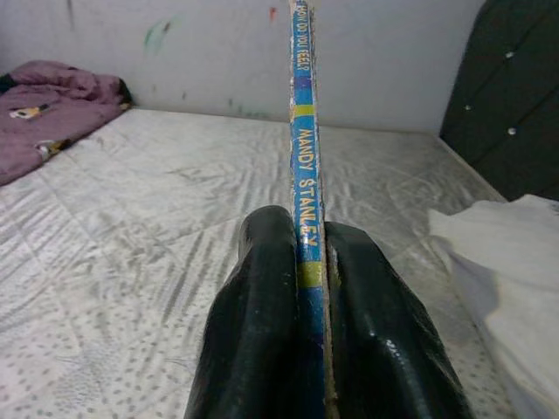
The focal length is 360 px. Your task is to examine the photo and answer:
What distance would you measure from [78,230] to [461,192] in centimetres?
96.9

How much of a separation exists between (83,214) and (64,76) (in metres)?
0.84

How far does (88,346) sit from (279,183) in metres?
0.59

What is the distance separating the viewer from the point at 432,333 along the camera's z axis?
6.2 centimetres

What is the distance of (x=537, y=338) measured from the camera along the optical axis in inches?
17.05

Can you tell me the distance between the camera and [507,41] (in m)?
1.03

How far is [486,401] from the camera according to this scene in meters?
0.47

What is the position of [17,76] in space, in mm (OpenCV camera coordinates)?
(-992, -499, 1339)

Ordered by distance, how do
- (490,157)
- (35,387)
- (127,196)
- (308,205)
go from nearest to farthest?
(308,205)
(35,387)
(127,196)
(490,157)

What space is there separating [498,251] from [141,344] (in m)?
0.56

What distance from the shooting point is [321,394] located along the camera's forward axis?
66 millimetres

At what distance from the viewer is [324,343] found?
2.76 inches

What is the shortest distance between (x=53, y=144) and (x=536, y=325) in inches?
46.16

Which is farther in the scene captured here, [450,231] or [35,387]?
[450,231]

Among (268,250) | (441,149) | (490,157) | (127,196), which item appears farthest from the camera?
(441,149)

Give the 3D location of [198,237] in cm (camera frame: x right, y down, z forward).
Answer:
(-16.5, 6.0, 72.0)

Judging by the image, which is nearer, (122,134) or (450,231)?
(450,231)

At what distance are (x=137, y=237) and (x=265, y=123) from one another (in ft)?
2.67

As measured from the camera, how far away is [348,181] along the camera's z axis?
1.00 m

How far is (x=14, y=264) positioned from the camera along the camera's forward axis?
61.6 cm

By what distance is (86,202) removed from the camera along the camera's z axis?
80.7 cm

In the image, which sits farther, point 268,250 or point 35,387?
point 35,387

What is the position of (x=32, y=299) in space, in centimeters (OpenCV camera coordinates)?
(-38.7, 14.3, 55.4)
